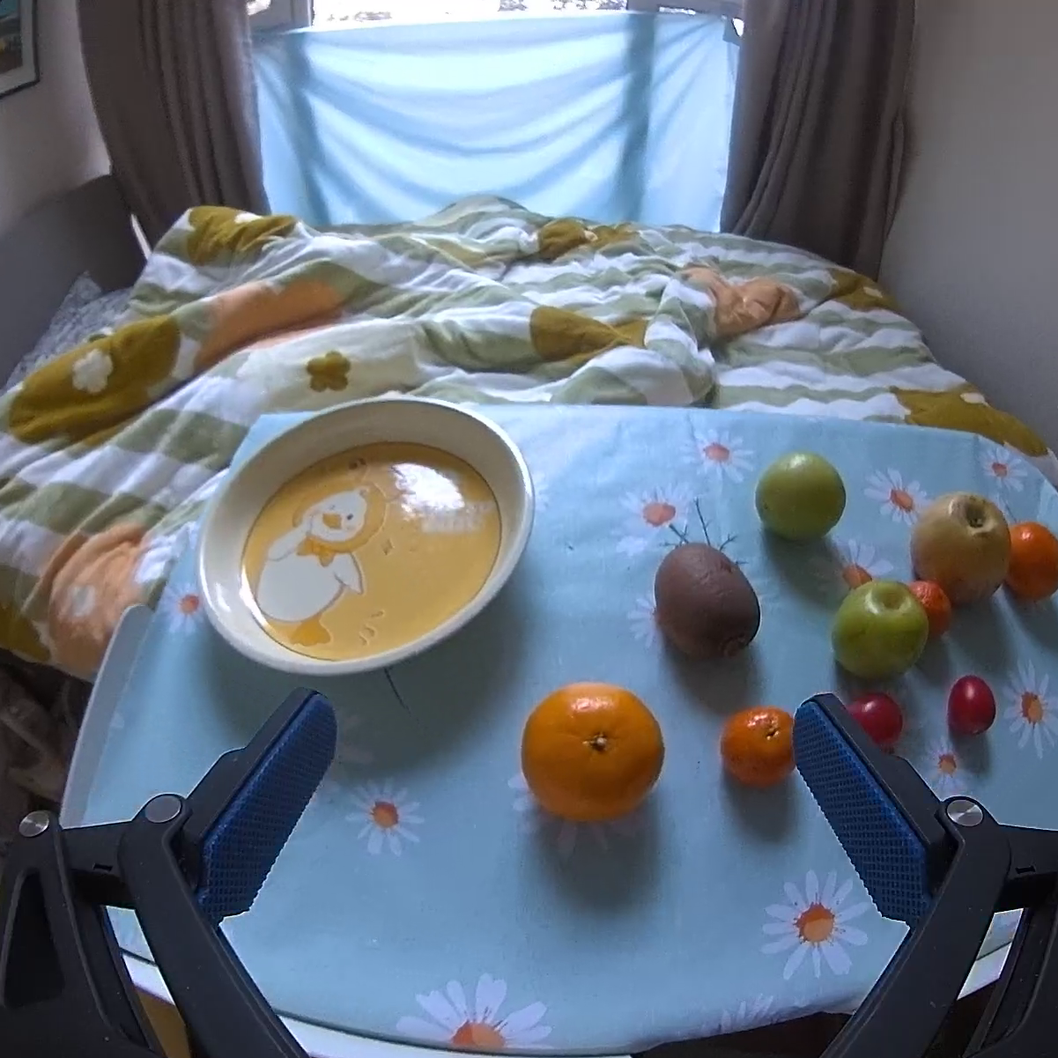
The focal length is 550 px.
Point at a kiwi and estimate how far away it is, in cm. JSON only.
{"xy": [706, 602], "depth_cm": 25.3}
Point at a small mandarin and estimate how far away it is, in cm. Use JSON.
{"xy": [758, 745], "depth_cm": 21.1}
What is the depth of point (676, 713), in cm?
25.1
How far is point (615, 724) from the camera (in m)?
0.20
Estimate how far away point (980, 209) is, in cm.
73.2
